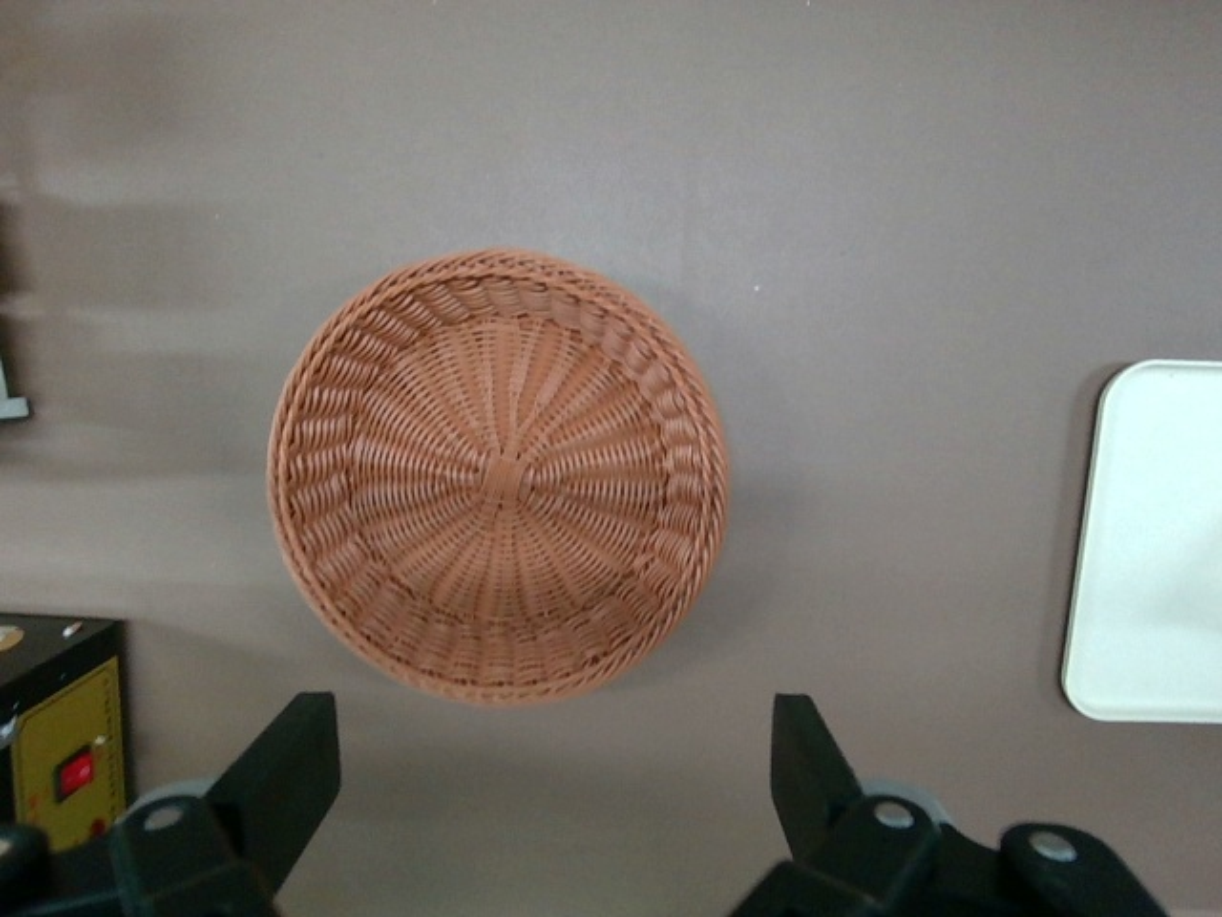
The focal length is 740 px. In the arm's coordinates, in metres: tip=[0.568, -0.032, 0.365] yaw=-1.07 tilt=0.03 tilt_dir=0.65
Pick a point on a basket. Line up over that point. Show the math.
Basket: at (499, 449)
Going straight down, the gripper lands at: (598, 477)
Error right in the picture ≈ -0.068 m
Error up in the picture ≈ 0.019 m
Picture right, in the arm's axes = (cos(yaw), sin(yaw)) = (cos(-1.07), sin(-1.07)) = (0.480, -0.877)
Picture up, in the arm's axes = (-sin(yaw), cos(yaw)) = (0.877, 0.480)
Move = error right * picture right + error up * picture up = -0.068 * (0.480, -0.877) + 0.019 * (0.877, 0.480) = (-0.016, 0.069) m
New position = tip + move = (0.568, -0.032) + (-0.016, 0.069) = (0.552, 0.037) m
Length of the move = sqrt((-0.016)^2 + 0.069^2) = 0.071 m
Lined up already (within 0.02 m)? 0.071 >= 0.02, so no
